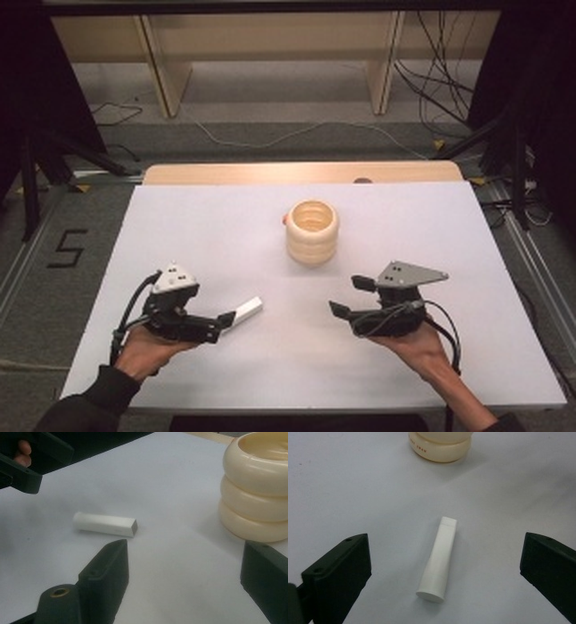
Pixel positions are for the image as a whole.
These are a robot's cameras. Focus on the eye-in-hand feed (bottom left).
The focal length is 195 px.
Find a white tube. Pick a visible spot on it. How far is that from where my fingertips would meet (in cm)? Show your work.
Where the fingertips would meet: at (182, 550), depth ≈ 11.2 cm
White tube: at (105, 524), depth ≈ 26.5 cm
Forward = object depth - fingertip depth = 26.5 - 11.2 = 15.3 cm
Right of the fingertips ≈ -9.3 cm
Down from the fingertips ≈ -2.6 cm
Distance = √(forward² + right² + down²) = √(15.3² + (-9.3)² + (-2.6)²) = 18.1 cm
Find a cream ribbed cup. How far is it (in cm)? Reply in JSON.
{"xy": [274, 485], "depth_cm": 17.9}
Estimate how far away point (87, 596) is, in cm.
6.7
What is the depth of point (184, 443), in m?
0.48
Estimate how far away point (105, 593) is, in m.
0.07
